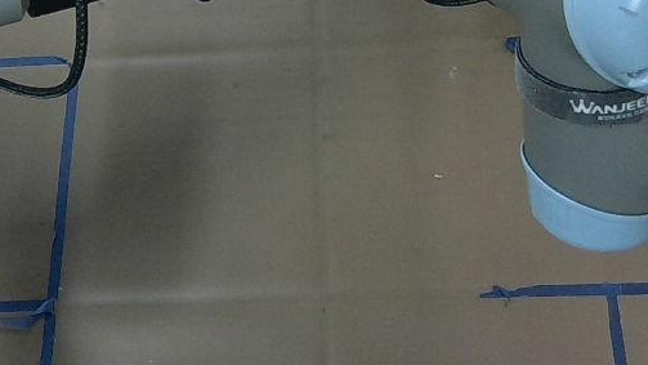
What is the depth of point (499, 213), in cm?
80.8
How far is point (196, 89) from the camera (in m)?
0.87
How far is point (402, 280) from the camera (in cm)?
78.9
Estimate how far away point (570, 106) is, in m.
0.43
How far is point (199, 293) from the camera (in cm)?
79.6
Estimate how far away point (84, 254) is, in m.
0.81
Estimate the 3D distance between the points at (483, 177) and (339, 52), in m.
0.18
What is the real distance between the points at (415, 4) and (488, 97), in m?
0.12
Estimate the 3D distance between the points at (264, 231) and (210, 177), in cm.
7.3
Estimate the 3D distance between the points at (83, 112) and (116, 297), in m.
0.18
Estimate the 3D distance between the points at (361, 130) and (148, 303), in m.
0.25
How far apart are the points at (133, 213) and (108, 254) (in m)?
0.04
